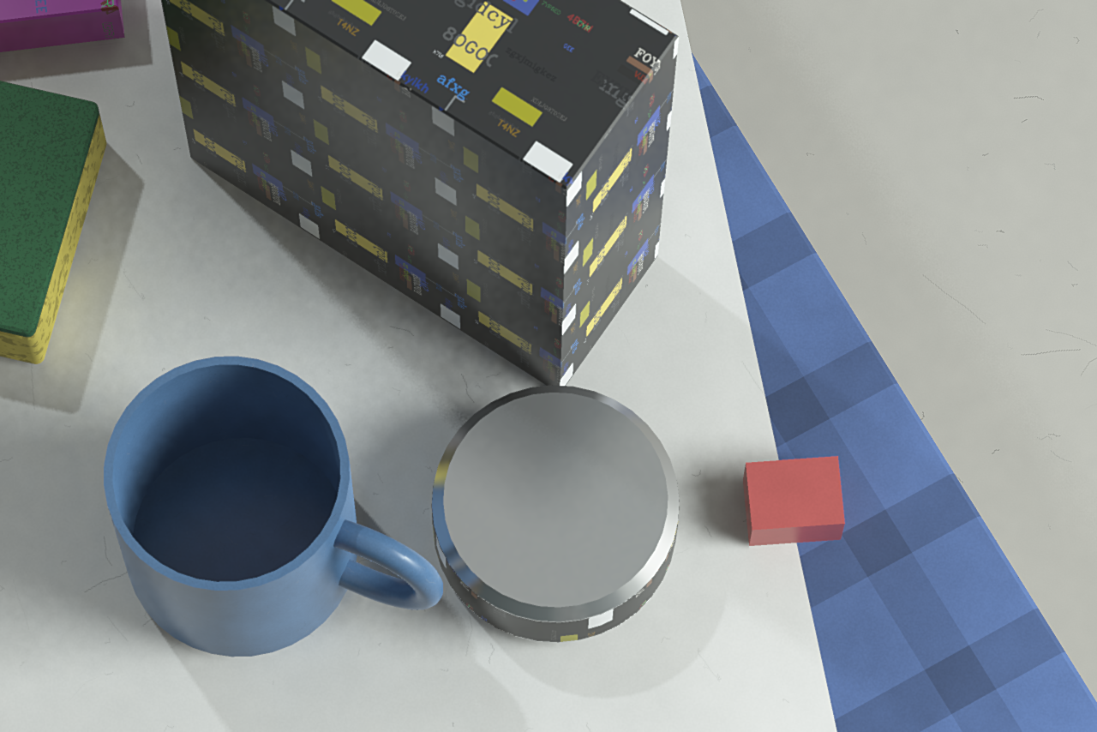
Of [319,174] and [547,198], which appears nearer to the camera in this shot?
[547,198]

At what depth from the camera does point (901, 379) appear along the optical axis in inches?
93.99

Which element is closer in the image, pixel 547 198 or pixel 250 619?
pixel 547 198

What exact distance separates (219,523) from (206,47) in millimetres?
176

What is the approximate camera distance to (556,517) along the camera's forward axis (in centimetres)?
146.3

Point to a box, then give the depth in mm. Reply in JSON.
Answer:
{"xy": [448, 148], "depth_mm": 1361}

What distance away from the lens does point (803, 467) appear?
4.876ft

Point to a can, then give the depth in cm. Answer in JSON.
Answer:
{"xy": [554, 513], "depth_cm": 146.4}

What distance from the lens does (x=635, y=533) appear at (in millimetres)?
1462

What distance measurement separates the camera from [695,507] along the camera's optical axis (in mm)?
1502

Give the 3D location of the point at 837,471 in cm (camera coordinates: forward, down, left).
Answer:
(148.6, 3.7, -10.0)

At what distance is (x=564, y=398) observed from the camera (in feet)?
4.847

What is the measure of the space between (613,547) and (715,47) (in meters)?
1.024

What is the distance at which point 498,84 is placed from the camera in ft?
4.387

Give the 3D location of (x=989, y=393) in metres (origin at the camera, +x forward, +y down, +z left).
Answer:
(2.385, 0.016, -0.246)

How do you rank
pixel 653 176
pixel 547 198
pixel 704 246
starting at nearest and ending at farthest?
pixel 547 198 → pixel 653 176 → pixel 704 246

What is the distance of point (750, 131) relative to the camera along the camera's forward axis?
2.435m

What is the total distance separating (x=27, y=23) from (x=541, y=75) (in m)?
0.270
